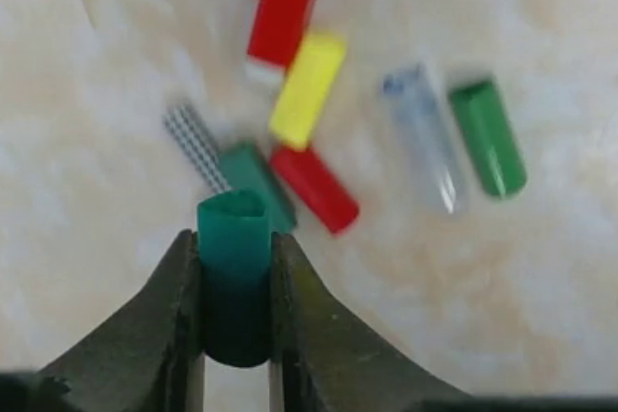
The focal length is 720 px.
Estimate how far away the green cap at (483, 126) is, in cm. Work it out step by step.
Physical size ~ 3.2 cm
Opposite edges: (469, 83), (508, 197)
Size in the image = sqrt((508 - 469)**2 + (197 - 83)**2) = 120 px
Distance = focal length * physical size / size in the image = 720 * 3.2 / 120 = 19.2 cm
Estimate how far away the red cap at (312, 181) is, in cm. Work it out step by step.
Physical size ~ 3.1 cm
Opposite edges: (280, 146), (351, 222)
Size in the image = sqrt((351 - 280)**2 + (222 - 146)**2) = 104 px
Distance = focal length * physical size / size in the image = 720 * 3.1 / 104 = 21.5 cm
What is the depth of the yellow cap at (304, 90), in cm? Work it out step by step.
Physical size ~ 3.3 cm
Opposite edges: (283, 143), (328, 35)
Size in the image = sqrt((328 - 283)**2 + (143 - 35)**2) = 117 px
Distance = focal length * physical size / size in the image = 720 * 3.3 / 117 = 20.3 cm
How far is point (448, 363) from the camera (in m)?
0.228
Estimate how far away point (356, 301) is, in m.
0.230
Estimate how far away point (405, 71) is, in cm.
19.2
